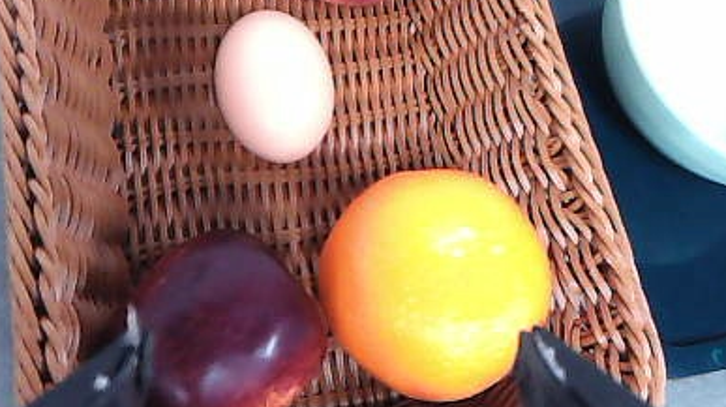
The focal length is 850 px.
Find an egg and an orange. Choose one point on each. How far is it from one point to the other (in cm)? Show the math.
Egg: at (274, 90), depth ≈ 30.1 cm
Orange: at (434, 263), depth ≈ 26.8 cm
Offset in the image plane ≈ 7.8 cm
Depth offset = 30.1 - 26.8 = 3.3 cm
Straight-line distance = sqrt(offset in the image plane^2 + depth offset^2) = sqrt(7.8^2 + 3.3^2) = 8.5 cm
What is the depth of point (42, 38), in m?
0.283
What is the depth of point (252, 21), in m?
0.315
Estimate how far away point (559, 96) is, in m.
0.312
